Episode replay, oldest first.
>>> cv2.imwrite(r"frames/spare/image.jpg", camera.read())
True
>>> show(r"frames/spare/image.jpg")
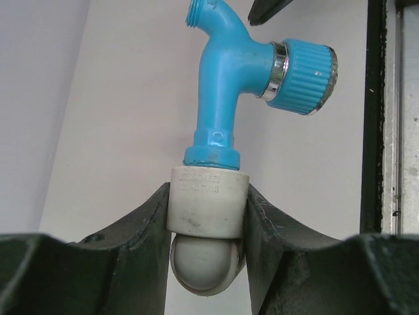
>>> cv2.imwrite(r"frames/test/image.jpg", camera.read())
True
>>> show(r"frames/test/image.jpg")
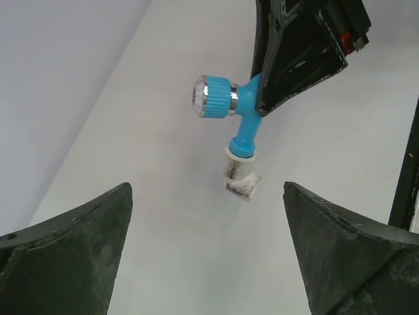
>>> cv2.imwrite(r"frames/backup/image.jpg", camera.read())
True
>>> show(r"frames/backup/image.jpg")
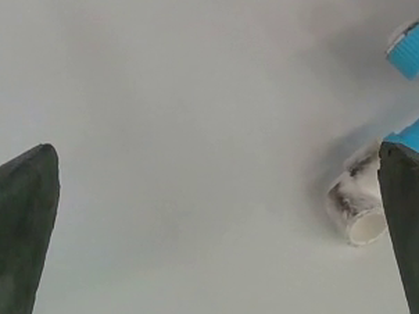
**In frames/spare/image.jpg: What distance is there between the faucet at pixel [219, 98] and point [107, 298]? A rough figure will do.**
That's roughly 90 millimeters.

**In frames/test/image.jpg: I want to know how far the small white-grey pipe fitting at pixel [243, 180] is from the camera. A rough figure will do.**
It's 283 millimeters away.

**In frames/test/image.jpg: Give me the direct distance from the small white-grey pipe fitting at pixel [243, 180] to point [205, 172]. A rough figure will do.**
Roughly 178 millimeters in a straight line.

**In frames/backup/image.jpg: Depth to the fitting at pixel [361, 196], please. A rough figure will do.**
Depth: 349 millimeters.

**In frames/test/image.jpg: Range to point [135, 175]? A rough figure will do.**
The depth is 528 millimeters.

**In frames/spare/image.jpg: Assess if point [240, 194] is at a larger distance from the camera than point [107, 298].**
Yes

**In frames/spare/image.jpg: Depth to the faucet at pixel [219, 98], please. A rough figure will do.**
Approximately 120 millimeters.

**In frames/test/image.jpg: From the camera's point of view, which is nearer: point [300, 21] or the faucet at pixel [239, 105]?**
Point [300, 21], by the look of it.

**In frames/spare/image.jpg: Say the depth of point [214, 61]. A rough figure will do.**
It's roughly 122 millimeters from the lens.

